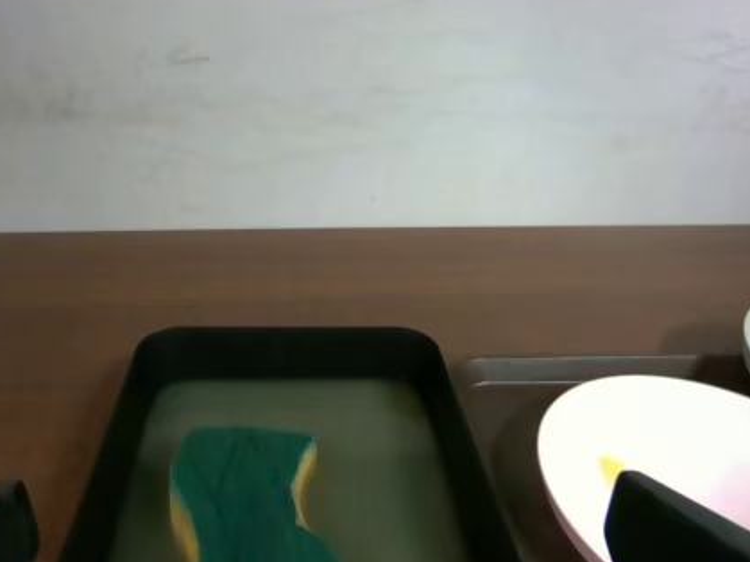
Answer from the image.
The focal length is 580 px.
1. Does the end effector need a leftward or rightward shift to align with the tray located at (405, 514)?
Right.
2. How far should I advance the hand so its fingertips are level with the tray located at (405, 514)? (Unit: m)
Around 0.150 metres.
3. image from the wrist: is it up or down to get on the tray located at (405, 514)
Down.
